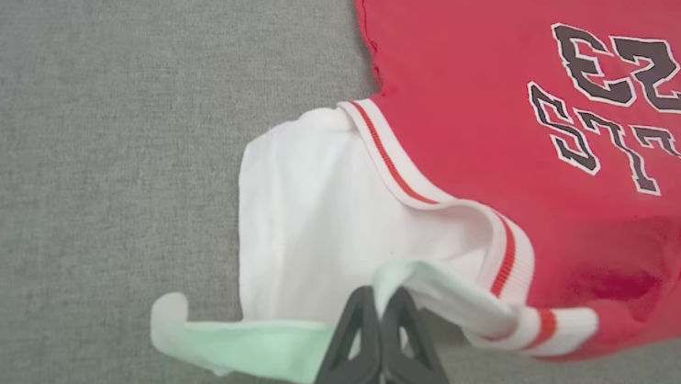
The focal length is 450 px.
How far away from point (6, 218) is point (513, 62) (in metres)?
0.27

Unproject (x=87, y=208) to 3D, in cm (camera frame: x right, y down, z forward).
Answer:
(-10.3, 0.7, 19.4)

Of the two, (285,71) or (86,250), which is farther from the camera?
(285,71)

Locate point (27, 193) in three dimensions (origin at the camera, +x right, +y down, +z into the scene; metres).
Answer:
(-0.126, 0.001, 0.193)

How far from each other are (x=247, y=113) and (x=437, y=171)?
98 mm

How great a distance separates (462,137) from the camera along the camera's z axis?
8.80 inches

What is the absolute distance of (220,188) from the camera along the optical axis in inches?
8.08

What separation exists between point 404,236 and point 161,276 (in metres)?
0.10

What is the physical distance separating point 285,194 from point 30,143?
11.3 cm

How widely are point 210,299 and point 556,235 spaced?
14.6 centimetres

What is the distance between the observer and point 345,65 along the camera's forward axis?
0.857 ft

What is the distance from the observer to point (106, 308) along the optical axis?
6.81 inches

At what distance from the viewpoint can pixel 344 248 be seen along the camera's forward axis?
16.7cm

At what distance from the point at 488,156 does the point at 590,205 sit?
2.11 inches

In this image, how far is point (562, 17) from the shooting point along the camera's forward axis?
31.1 centimetres

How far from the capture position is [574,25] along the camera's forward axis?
30.7cm

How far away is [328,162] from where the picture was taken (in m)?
0.20

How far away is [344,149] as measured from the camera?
0.20 metres

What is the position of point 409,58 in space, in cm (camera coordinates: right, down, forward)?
(4.0, -7.6, 25.8)

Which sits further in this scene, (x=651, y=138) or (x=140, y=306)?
(x=651, y=138)

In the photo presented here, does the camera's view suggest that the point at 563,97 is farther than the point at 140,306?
Yes
